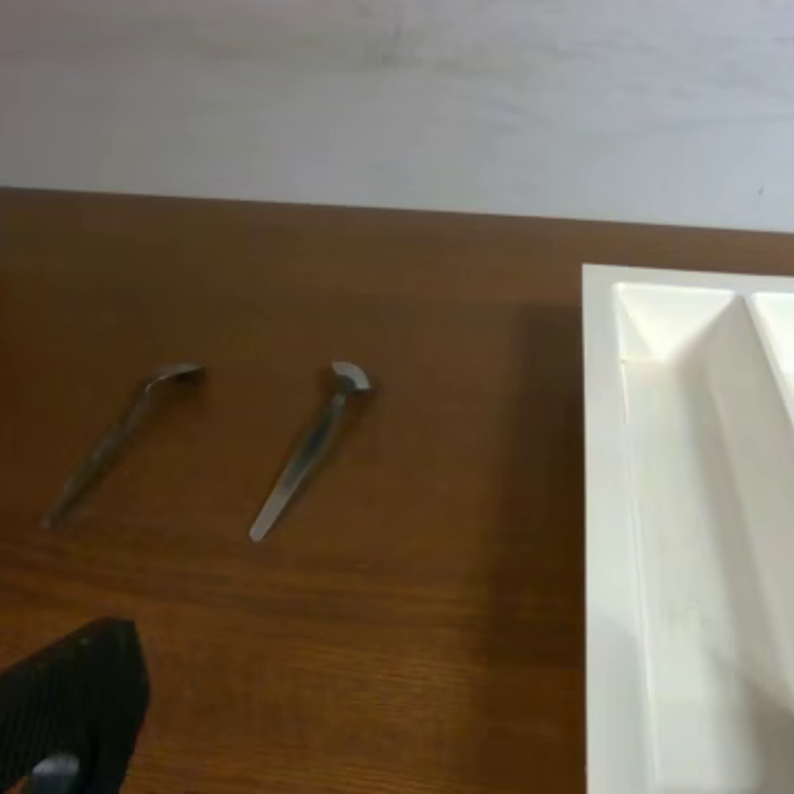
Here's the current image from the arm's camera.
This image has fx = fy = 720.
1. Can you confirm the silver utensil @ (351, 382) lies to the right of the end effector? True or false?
false
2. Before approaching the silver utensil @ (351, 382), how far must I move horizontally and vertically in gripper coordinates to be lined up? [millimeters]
Move the gripper 80 mm to the left and 101 mm down.
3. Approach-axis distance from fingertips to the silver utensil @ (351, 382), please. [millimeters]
303 mm ahead.
